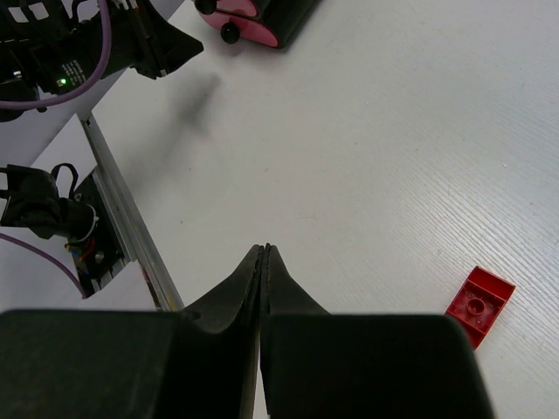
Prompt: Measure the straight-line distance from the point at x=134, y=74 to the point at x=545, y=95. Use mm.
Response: 683mm

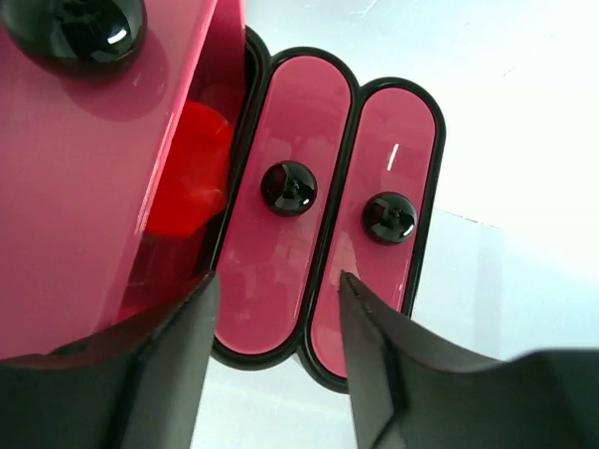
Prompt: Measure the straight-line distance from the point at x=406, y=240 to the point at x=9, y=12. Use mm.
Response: 200mm

